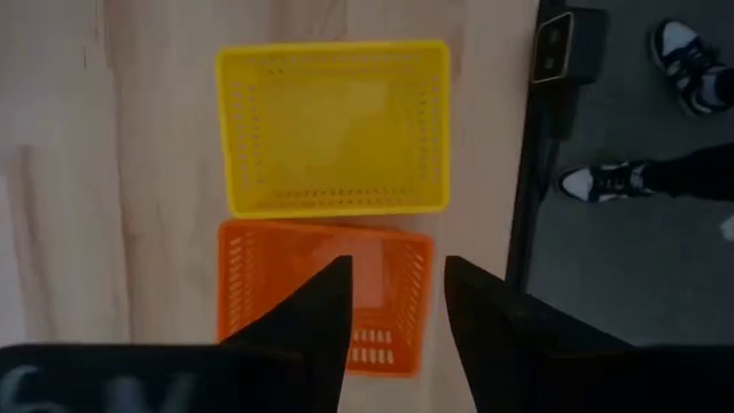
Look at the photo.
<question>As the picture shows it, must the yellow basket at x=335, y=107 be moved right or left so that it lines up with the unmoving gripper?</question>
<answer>right</answer>
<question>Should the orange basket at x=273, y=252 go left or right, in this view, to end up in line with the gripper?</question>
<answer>right</answer>
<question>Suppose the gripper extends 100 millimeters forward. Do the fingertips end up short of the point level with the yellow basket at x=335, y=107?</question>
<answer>yep</answer>
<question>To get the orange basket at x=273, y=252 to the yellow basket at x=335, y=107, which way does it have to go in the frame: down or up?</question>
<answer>up</answer>
